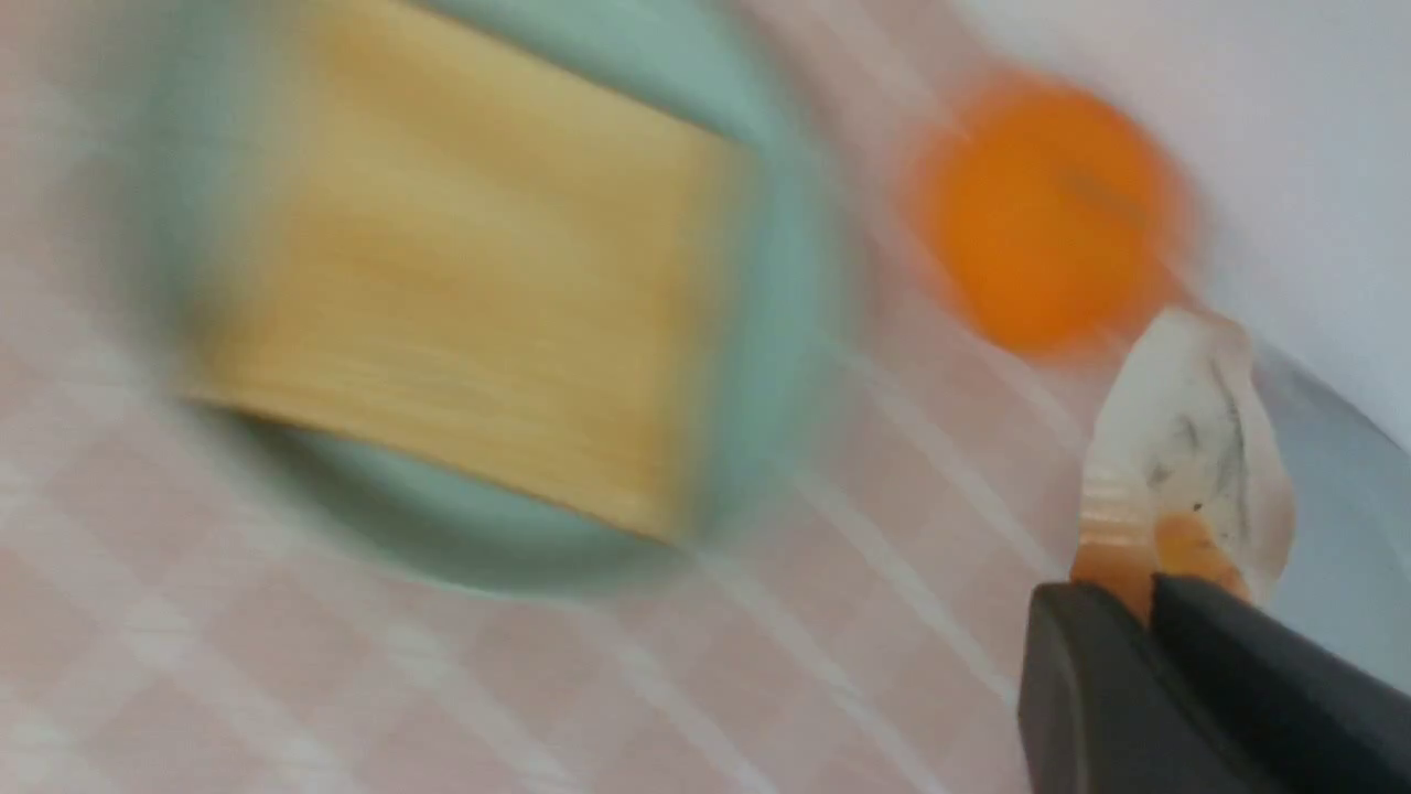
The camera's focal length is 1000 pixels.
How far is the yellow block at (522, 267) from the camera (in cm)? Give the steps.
Physical size ≈ 12.6 cm
Opposite edges: (271, 191), (717, 327)
Apparent size = √((717 − 271)² + (327 − 191)²) = 466 px
Distance = focal length × physical size ÷ apparent size = 1000 × 12.6 ÷ 466 = 27.0 cm
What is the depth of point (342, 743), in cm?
26.5
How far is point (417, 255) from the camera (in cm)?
26.8
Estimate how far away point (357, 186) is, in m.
0.265
